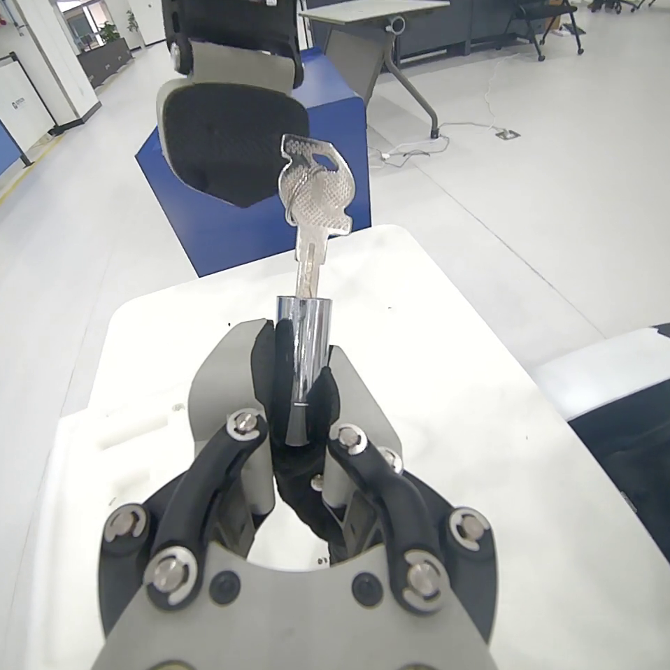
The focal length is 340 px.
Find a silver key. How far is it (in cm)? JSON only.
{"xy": [316, 194], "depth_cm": 10.7}
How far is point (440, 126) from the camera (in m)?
2.418
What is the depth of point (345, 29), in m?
2.230
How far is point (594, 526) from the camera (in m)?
0.286
